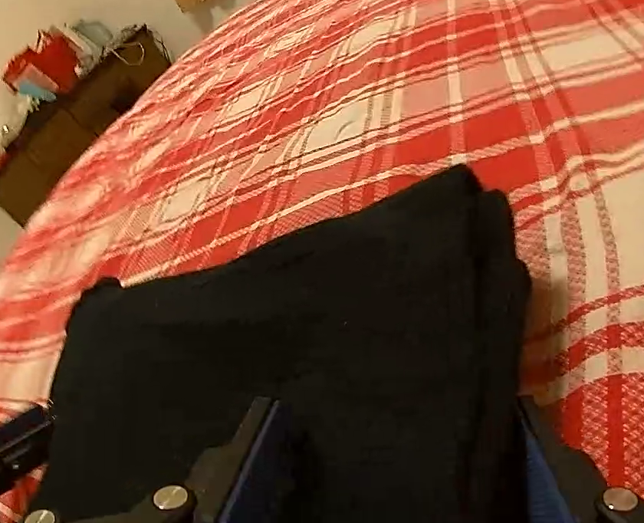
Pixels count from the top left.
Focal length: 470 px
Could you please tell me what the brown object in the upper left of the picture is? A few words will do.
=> A wooden dresser or cabinet
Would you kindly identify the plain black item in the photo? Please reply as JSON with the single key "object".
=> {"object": "folded black cloth or garment"}
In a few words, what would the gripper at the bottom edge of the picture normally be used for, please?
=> Grasping and holding objects
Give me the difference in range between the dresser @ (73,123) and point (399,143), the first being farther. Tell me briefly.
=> Approximately 162.4 cm.
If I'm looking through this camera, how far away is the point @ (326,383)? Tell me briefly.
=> About 12.2 cm from the camera.
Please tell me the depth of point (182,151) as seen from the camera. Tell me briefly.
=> 46.0 cm or so.
